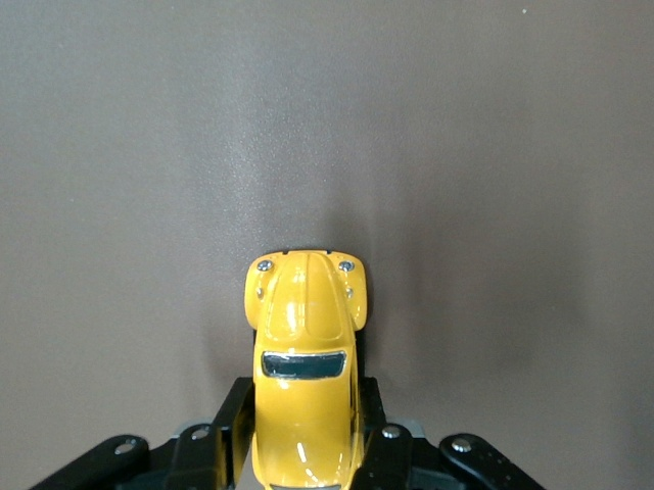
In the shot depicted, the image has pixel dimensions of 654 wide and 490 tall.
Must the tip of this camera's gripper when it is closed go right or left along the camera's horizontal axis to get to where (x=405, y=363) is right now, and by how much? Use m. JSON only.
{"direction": "right", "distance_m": 0.042}

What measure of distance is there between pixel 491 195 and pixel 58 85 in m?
0.179

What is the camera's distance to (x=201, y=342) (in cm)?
16.7

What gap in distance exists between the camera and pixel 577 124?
153mm

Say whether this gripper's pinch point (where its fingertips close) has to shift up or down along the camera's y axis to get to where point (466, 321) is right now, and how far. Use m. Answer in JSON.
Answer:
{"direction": "up", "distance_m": 0.033}

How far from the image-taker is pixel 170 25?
154mm

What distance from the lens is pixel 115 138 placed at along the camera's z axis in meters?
0.159

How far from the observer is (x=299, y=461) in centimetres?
13.6

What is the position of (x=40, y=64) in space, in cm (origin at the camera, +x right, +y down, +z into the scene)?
(-11.6, -7.4, 15.7)

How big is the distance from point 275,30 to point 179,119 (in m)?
0.052

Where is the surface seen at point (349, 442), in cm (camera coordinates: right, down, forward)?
(0.7, 6.9, 14.0)

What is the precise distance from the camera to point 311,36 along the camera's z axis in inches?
6.02

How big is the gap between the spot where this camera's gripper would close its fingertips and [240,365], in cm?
3.1

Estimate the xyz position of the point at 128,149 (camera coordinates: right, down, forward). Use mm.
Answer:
(-82, -41, 159)

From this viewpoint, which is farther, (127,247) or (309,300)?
(127,247)

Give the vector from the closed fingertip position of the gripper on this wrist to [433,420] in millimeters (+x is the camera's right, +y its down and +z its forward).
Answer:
(54, 10, 2)

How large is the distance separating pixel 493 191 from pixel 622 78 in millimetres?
64

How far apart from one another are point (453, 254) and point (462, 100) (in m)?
0.060

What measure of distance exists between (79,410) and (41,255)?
6.9 centimetres

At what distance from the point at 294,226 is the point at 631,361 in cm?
14.8

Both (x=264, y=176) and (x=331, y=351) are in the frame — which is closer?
(x=331, y=351)

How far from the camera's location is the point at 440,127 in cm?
15.5

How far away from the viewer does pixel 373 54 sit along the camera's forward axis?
0.501ft

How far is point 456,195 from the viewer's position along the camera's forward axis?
0.157 metres
